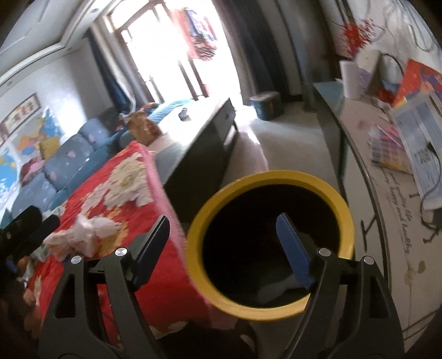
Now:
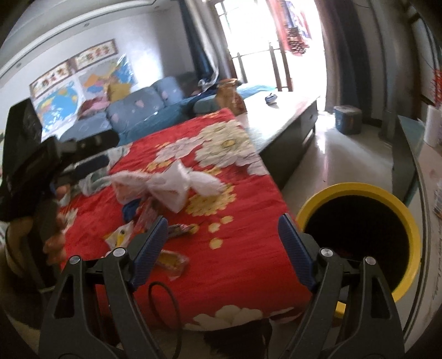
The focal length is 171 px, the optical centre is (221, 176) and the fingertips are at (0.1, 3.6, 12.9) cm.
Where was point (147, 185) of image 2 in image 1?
[68, 241]
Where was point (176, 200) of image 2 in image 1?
[86, 248]
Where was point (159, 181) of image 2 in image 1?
[71, 236]
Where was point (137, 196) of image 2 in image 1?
[67, 251]
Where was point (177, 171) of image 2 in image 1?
[79, 224]
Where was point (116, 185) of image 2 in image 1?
[51, 247]
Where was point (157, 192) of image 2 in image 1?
[75, 245]
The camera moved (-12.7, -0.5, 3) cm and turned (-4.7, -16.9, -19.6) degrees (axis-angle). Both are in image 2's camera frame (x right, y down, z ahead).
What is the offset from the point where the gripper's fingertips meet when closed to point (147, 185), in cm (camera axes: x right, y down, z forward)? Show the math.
Same point in image 1: (68, 241)
Lens distortion: too large to triangulate
Estimated depth ≈ 28.1 cm
Right of the camera ≈ -12.9 cm
Down from the camera ≈ 1.7 cm
From the fingertips = (right, down, depth) - fingertips = (-12.9, 1.7, 28.1) - (0.1, 3.6, 12.9) = (-13.0, -1.9, 15.2) cm
Between the fingers? no
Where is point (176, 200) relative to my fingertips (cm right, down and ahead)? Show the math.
Same point in image 1: (86, 248)
Lens distortion: too large to triangulate
Estimated depth ≈ 26.4 cm
Right of the camera ≈ -7.1 cm
Down from the camera ≈ 3.9 cm
From the fingertips = (right, down, depth) - fingertips = (-7.1, 3.9, 26.4) - (0.1, 3.6, 12.9) = (-7.2, 0.3, 13.5) cm
Between the fingers? no
